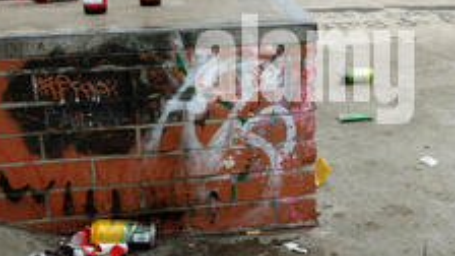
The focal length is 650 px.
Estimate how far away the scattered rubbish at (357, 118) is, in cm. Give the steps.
Edges: (337, 119), (373, 117)
Actual span ≈ 37.7 cm
Apparent span = sqrt((373 - 337)^2 + (119 - 117)^2) = 36 px
Distance = focal length * actual span / apparent span = 650 * 37.7 / 36 = 680.7 cm
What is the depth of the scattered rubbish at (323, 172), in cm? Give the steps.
Edges: (320, 157), (320, 186)
Actual span ≈ 24.0 cm
Apparent span = 186 - 157 = 29 px
Distance = focal length * actual span / apparent span = 650 * 24.0 / 29 = 537.9 cm
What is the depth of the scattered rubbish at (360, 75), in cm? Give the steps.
Edges: (344, 77), (373, 75)
Actual span ≈ 37.4 cm
Apparent span = sqrt((373 - 344)^2 + (77 - 75)^2) = 29 px
Distance = focal length * actual span / apparent span = 650 * 37.4 / 29 = 838.3 cm
